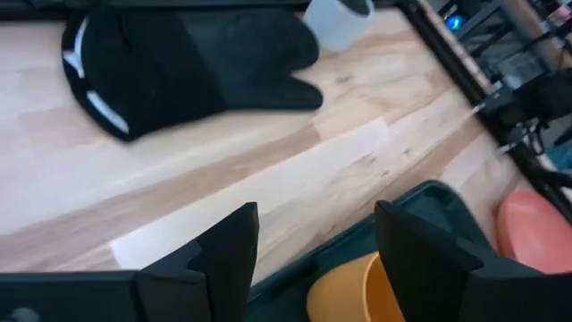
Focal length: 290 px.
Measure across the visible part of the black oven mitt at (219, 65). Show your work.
Actual size ≈ 31.7 cm
Opposite edges: (68, 80), (316, 57)
Size in the image = √((316 − 68)² + (80 − 57)²) = 249 px
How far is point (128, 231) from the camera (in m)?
0.243
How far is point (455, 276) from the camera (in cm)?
6.2
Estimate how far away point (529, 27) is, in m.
1.567
